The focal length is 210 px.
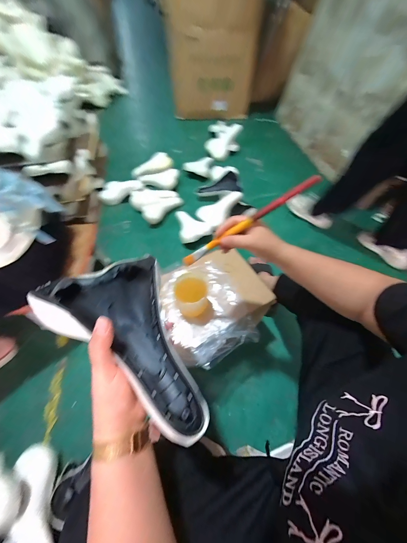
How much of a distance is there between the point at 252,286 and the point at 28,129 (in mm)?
1491

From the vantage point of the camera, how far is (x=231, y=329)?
1.813ft

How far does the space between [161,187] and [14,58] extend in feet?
4.86

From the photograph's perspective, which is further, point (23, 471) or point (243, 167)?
point (243, 167)

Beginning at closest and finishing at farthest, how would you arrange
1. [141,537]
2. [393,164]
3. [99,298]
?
[141,537] < [99,298] < [393,164]

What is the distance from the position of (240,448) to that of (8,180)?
968mm

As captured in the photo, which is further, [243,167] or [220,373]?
[243,167]

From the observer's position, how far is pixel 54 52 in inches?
59.07

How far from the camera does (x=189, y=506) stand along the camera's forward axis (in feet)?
0.90

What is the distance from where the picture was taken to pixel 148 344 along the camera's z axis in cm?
25.1

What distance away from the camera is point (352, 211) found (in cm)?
121.1

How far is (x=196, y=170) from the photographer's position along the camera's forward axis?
51.73 inches

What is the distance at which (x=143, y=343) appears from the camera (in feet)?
0.82

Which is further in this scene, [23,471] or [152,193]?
[152,193]

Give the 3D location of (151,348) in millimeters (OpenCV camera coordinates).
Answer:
(-62, 92, 248)

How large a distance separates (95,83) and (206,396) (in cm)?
252.3

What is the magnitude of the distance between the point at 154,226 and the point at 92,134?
0.74 meters

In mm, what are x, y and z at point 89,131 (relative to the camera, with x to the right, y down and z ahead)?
(-678, -830, 1228)

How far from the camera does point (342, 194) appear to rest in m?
1.13

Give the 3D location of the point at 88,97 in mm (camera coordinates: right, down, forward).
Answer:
(-949, -1444, 1713)

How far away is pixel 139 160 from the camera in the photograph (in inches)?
57.44

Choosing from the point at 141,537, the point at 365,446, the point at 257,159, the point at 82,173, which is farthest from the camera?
the point at 257,159

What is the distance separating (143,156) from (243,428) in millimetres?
1616
